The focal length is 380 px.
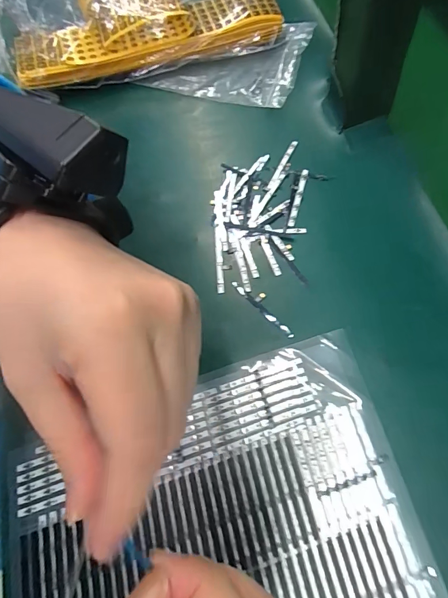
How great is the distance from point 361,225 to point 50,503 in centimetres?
28.7

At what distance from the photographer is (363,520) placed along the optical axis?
0.23 meters

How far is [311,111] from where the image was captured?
1.109ft

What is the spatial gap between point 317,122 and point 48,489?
1.153 feet

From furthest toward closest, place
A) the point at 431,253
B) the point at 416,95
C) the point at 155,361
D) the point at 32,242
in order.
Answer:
the point at 416,95, the point at 431,253, the point at 32,242, the point at 155,361

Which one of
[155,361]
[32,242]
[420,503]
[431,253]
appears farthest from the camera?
[431,253]

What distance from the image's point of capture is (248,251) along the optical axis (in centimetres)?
30.8

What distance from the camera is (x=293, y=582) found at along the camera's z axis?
9.26 inches

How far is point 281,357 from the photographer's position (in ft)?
0.90

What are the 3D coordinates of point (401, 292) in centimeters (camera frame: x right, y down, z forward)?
(13.8, -0.7, 26.7)

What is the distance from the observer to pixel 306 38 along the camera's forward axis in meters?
0.36

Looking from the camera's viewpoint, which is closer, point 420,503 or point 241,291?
point 420,503

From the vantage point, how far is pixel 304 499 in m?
0.25

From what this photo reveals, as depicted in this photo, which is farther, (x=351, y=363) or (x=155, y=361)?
(x=351, y=363)

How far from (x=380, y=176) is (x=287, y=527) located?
0.27m

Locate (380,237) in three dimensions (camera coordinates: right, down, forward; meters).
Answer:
(0.130, -0.052, 0.283)

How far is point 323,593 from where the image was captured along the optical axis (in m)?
0.23

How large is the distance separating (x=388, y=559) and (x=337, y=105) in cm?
35.4

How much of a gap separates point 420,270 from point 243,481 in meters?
0.20

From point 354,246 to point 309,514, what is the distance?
18.9 cm

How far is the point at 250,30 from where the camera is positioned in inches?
14.40

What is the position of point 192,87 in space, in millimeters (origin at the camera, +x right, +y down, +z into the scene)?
(-28, -220, 378)

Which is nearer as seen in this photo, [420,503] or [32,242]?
[32,242]
